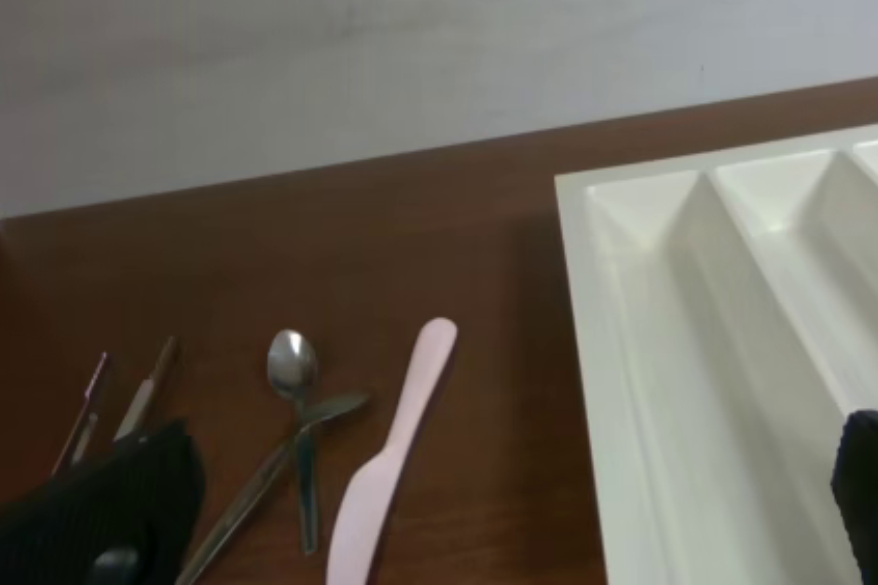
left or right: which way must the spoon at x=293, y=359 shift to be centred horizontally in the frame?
right

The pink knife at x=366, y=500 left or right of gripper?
left

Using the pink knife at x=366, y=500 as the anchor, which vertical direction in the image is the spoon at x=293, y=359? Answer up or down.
up

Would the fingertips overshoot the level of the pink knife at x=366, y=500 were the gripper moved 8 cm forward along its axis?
no

